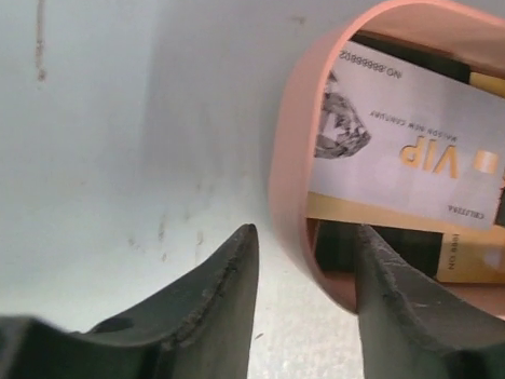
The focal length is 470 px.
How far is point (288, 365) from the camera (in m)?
0.180
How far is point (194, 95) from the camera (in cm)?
15.7
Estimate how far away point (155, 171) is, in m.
0.154
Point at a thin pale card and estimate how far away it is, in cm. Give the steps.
Location: (417, 130)
Endpoints: (396, 211), (429, 71)
Apparent size = √((429 - 396)² + (211 - 71)²) = 144 px
True size ≈ 5.3 cm
Distance from the camera = focal length · true size / apparent size = 470 · 5.3 / 144 = 17.3 cm
